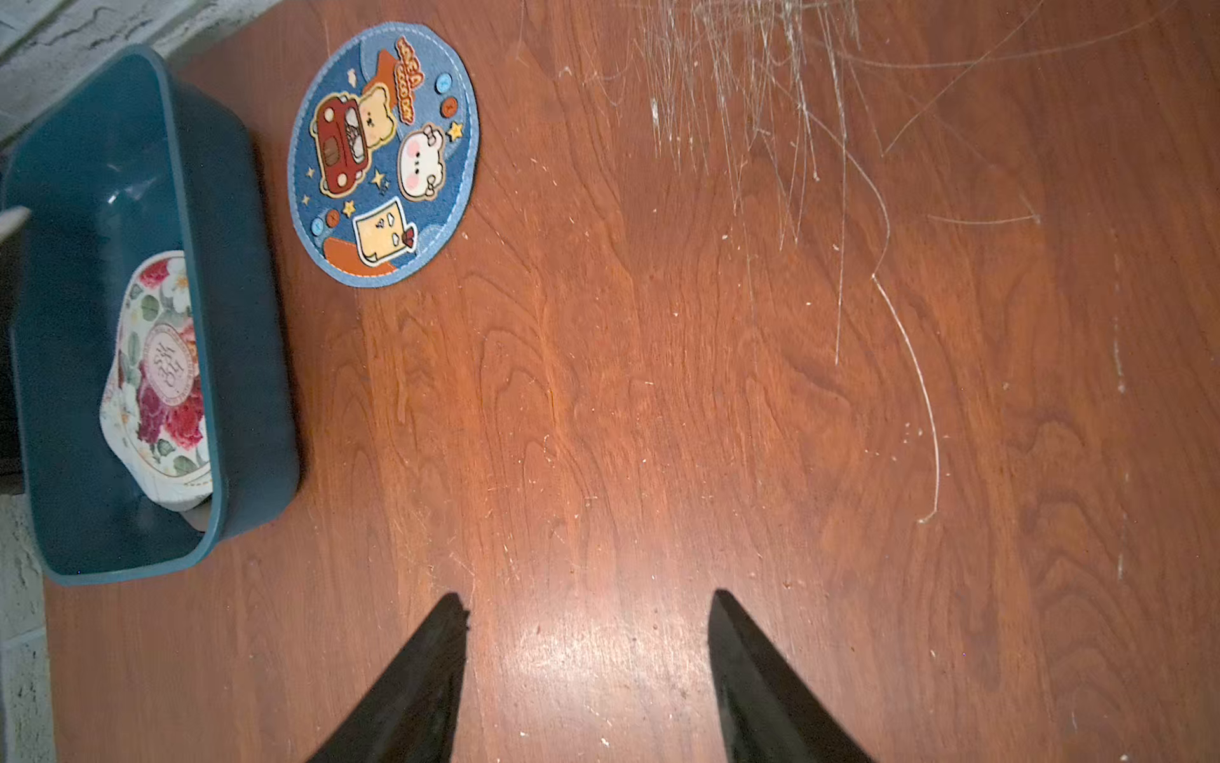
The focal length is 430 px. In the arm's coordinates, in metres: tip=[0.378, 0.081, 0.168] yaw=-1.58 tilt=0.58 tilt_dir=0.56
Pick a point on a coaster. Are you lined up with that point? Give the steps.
Coaster: at (383, 152)
Spot straight below the gripper: (684, 476)
Offset right in the picture: about -0.217 m
Offset up in the picture: about 0.205 m
Picture right, in the arm's axes = (cos(yaw), sin(yaw)) = (cos(-1.58), sin(-1.58)) = (-0.009, -1.000)
Picture up, in the arm's axes = (-sin(yaw), cos(yaw)) = (1.000, -0.009)
Move = offset right * picture right + offset up * picture up = -0.217 * (-0.009, -1.000) + 0.205 * (1.000, -0.009) = (0.207, 0.215) m
New position = tip + move = (0.378, 0.081) + (0.207, 0.215) = (0.585, 0.296) m
Length of the move = sqrt(0.207^2 + 0.215^2) = 0.298 m
Lined up (within 0.02 m)? 0.298 >= 0.02, so no
